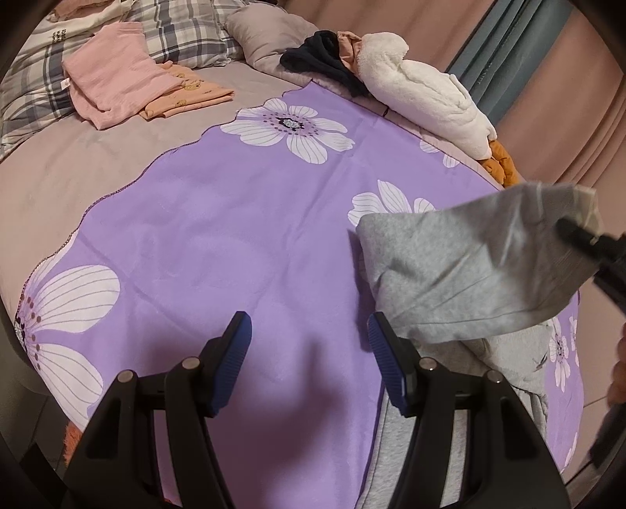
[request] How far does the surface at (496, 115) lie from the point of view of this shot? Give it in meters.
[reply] 0.893 meters.
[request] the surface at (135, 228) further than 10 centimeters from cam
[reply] Yes.
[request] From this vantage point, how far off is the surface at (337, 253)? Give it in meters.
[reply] 0.244 meters.
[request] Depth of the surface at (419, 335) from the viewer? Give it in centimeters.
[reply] 17.5 centimeters.
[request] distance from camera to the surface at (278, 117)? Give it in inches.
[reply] 15.2 inches.
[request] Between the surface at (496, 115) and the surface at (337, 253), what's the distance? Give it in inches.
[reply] 57.1 inches.
